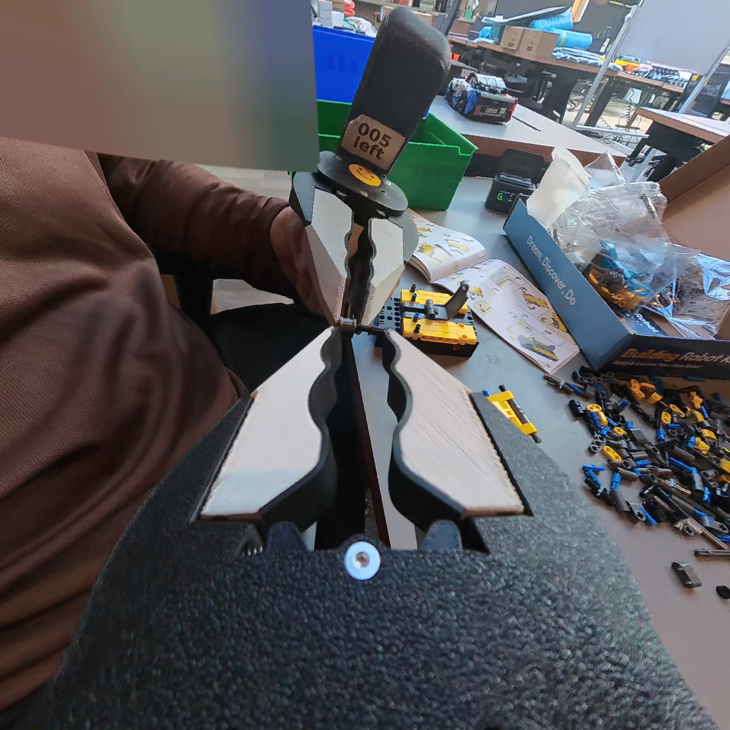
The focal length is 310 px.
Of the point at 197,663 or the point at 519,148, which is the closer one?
the point at 197,663

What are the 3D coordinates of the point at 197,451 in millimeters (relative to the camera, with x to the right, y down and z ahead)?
(-41, 21, 76)

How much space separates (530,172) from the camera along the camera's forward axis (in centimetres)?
57.7

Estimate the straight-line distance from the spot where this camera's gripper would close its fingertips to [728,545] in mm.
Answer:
325

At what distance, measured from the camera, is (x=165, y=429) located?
0.682 feet

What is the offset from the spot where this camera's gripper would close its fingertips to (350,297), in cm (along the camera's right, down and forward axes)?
(-0.7, -2.3, 1.4)

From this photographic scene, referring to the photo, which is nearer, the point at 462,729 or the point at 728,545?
the point at 462,729

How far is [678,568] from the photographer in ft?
0.704

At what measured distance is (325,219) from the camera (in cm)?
17.8

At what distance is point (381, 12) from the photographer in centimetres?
379.3

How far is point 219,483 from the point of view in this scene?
2.68 inches

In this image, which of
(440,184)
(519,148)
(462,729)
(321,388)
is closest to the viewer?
(462,729)

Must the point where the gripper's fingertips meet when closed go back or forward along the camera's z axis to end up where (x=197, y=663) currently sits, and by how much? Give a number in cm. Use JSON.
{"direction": "back", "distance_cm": 11.2}

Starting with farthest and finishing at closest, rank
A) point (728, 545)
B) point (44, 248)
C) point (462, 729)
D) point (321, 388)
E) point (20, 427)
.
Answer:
point (728, 545) > point (44, 248) > point (20, 427) > point (321, 388) > point (462, 729)

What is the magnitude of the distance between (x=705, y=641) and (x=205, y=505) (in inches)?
12.38

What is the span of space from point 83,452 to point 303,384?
0.160 m

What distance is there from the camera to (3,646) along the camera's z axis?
0.162 meters

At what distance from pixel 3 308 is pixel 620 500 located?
16.25 inches

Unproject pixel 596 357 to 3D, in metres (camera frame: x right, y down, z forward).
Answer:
(0.255, -0.009, 0.337)

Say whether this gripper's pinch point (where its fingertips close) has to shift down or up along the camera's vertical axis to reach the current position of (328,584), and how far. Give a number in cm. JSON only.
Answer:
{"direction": "down", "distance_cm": 4.9}

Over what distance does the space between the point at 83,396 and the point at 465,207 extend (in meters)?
0.633

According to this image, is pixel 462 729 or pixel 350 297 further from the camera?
pixel 350 297

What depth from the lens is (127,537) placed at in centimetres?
5.9

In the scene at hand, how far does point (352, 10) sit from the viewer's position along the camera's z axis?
3243 millimetres

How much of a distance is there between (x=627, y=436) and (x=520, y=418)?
0.122m

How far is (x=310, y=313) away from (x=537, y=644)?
45.9 cm

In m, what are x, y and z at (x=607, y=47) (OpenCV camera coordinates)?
(2.198, -2.877, 2.774)
